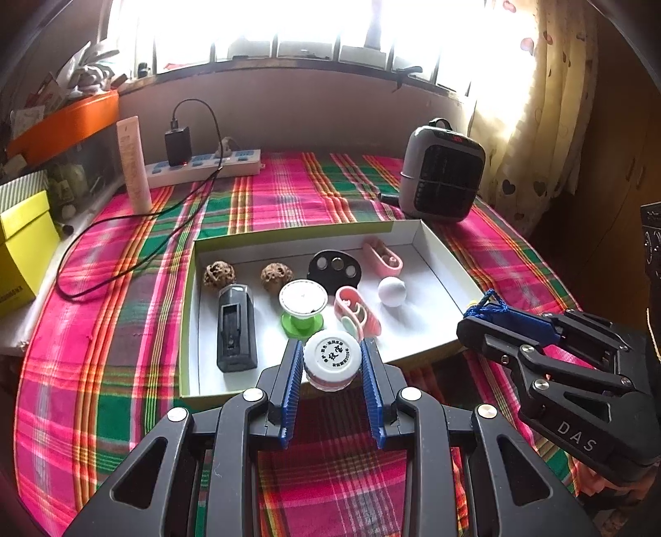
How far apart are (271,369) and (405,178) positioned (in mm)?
300

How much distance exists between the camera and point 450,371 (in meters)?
0.182

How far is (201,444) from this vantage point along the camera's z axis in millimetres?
62

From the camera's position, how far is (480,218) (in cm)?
39.2

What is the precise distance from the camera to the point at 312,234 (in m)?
0.241

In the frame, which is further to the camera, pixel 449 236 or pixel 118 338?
pixel 449 236

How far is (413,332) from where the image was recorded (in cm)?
20.5

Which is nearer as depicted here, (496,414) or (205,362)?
(496,414)

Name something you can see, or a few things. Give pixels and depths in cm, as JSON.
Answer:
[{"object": "white ball", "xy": [392, 291], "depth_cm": 21.0}, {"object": "black disc", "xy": [334, 268], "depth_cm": 21.6}, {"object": "white tube", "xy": [134, 165], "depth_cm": 24.2}, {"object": "grey fan heater", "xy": [442, 173], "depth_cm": 28.8}, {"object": "small white-capped jar", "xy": [330, 359], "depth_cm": 10.9}, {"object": "green-and-white spool", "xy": [303, 303], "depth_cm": 17.4}]

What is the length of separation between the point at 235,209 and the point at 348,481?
316mm

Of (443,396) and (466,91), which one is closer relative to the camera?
(443,396)

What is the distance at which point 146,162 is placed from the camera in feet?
1.425

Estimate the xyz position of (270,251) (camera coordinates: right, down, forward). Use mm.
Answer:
(-57, -28, 239)

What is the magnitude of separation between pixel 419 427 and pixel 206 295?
0.200m

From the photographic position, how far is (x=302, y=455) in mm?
131

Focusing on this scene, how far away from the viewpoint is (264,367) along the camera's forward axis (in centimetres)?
16.9

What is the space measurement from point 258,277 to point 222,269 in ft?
0.136

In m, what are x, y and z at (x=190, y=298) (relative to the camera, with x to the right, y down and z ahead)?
(-0.108, 0.014, 0.175)
